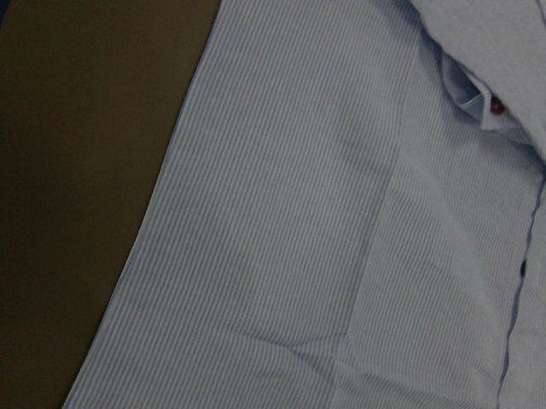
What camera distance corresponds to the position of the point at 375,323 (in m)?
0.245

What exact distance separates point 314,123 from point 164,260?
117 millimetres

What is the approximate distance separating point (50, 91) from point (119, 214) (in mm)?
69

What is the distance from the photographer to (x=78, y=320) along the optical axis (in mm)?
193

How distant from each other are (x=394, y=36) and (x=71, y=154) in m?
0.208

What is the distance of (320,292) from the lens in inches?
9.22

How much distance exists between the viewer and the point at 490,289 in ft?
0.910

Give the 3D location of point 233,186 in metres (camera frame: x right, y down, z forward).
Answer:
(-0.022, -0.012, 0.220)

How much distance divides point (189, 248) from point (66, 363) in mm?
79

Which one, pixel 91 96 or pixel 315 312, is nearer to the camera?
pixel 91 96

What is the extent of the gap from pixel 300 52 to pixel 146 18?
88mm

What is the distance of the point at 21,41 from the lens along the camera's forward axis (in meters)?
0.192

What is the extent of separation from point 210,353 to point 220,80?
15.0 cm

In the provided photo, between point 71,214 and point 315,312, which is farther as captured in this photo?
point 315,312

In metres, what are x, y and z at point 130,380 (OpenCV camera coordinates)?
(-0.072, 0.088, 0.201)

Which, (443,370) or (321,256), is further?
(443,370)

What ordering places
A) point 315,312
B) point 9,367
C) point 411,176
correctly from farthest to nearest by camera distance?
point 411,176 > point 315,312 > point 9,367

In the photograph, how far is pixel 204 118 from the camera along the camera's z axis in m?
0.218

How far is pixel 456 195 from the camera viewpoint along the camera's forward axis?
27.3 cm

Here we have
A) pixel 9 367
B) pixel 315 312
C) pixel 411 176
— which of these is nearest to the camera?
pixel 9 367

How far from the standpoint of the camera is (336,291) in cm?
23.7

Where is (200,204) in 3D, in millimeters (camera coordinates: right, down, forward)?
(-39, -2, 214)

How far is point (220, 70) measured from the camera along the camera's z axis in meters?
0.223
